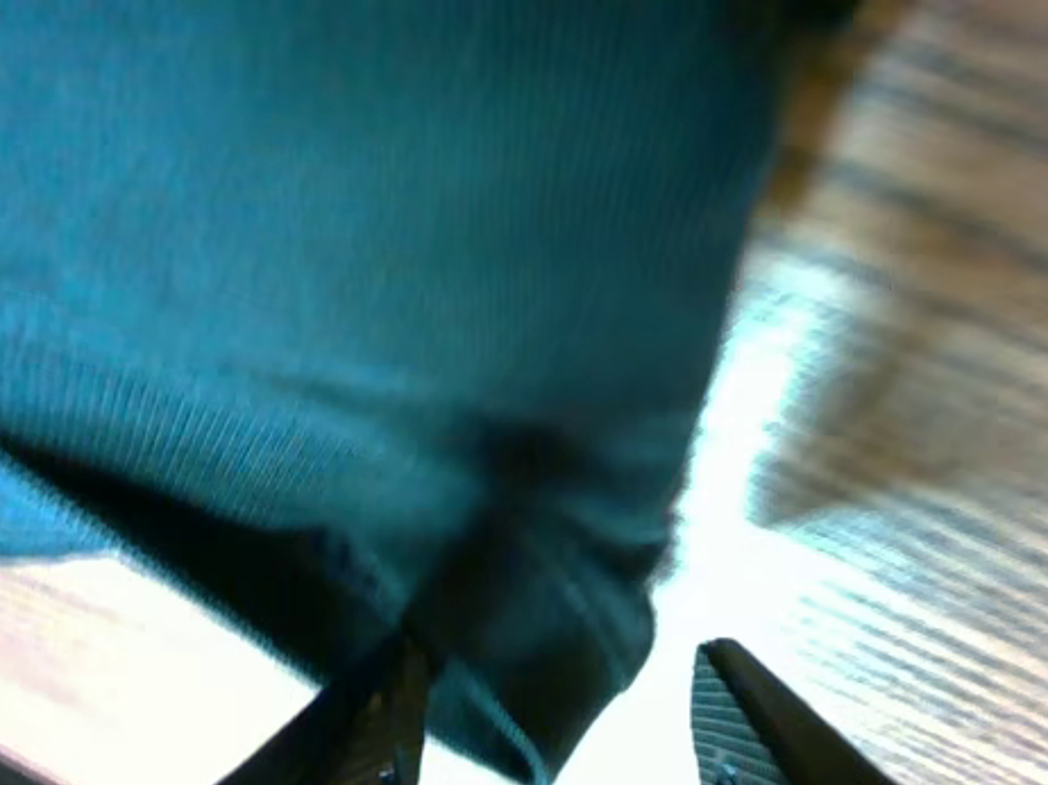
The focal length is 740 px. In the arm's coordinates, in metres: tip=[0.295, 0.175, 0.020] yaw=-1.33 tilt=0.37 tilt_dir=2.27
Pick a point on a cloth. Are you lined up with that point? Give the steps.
Cloth: pixel (286, 259)
Going straight down, the gripper lands at: (607, 549)
Offset right in the image ≈ -0.044 m
Offset up in the image ≈ 0.044 m
Image right, in the arm's axes = (cos(yaw), sin(yaw)) = (cos(-1.33), sin(-1.33)) = (0.238, -0.971)
Image up, in the arm's axes = (-sin(yaw), cos(yaw)) = (0.971, 0.238)
Move = offset right · image right + offset up · image up = -0.044 · (0.238, -0.971) + 0.044 · (0.971, 0.238) = (0.032, 0.053) m
New position = tip + move = (0.295, 0.175) + (0.032, 0.053) = (0.327, 0.228) m
Distance to move = √(0.032² + 0.053²) = 0.062 m
Lined up (within 0.02 m)? 0.062 ≥ 0.02, so no
